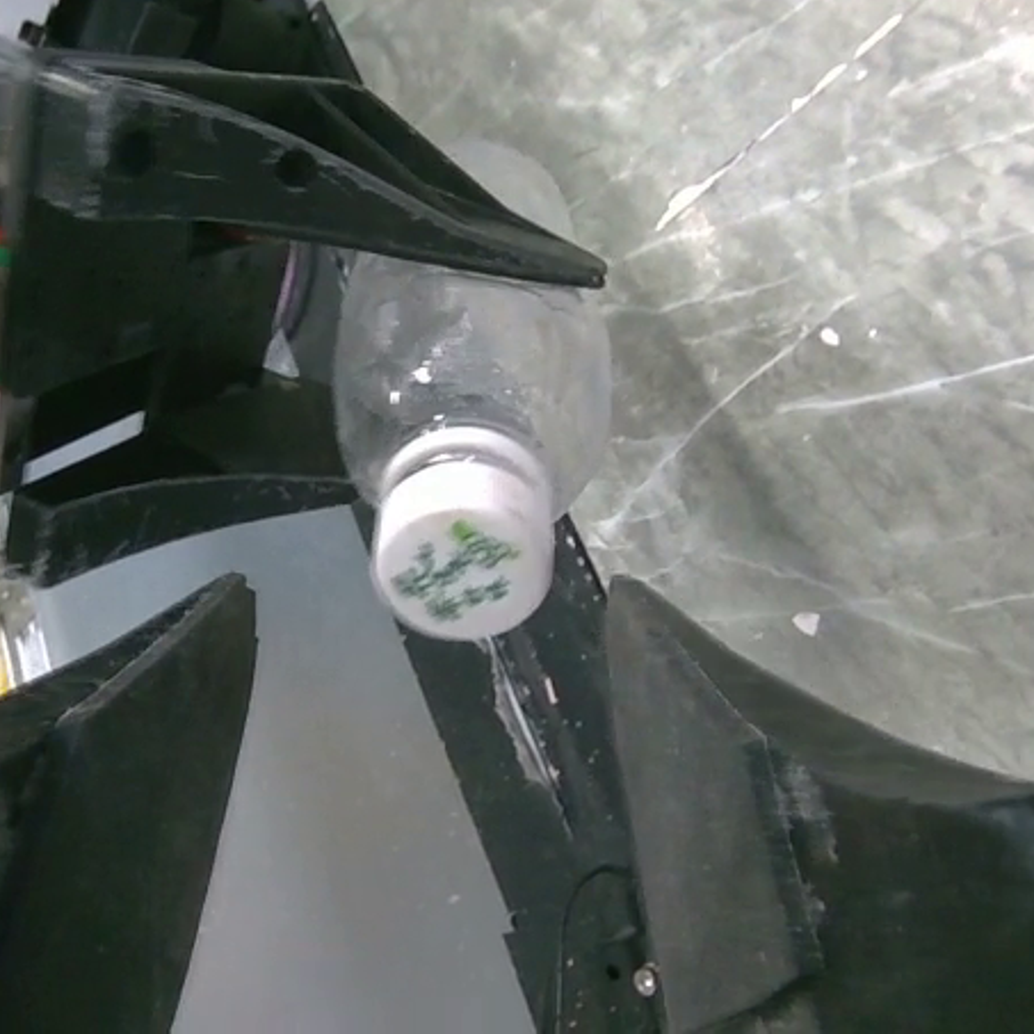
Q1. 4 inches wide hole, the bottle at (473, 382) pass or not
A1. yes

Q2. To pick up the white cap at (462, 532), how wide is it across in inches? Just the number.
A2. 1.1

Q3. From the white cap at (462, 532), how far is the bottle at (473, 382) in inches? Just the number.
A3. 1.4

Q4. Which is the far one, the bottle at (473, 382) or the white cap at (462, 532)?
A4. bottle

